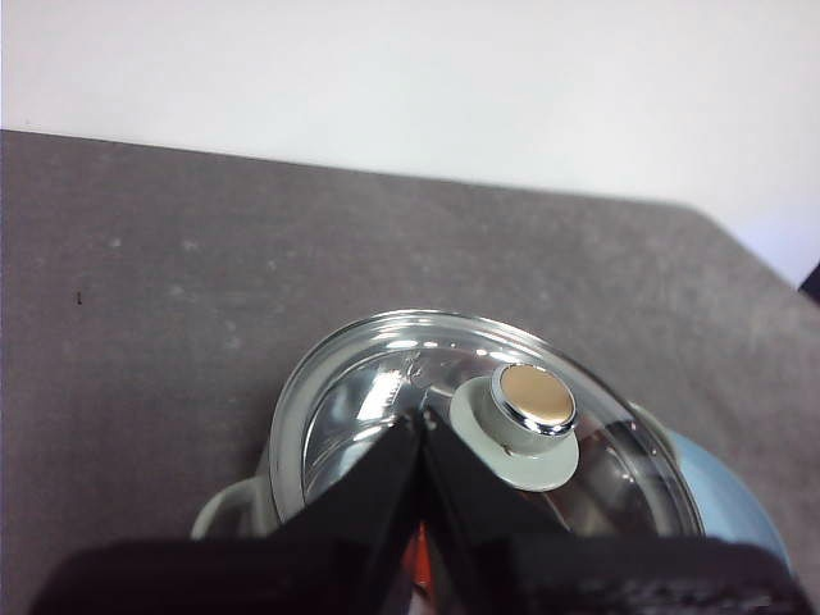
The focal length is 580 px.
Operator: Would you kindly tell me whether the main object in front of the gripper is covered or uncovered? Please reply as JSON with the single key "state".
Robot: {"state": "covered"}
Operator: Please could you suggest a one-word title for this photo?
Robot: Cookware
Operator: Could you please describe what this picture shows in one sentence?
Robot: A dark gripper reaches over a pot with a clear lid and a tan-topped knob, standing on a dark grey surface with a light blue rounded object beside it.
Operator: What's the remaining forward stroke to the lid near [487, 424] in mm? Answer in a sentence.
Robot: Measured along the approach axis, the fingertips are short of the lid near [487, 424] by 126 mm.
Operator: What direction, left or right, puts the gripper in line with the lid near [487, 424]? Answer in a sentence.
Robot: The lateral correction needed for the lid near [487, 424] is to the right.
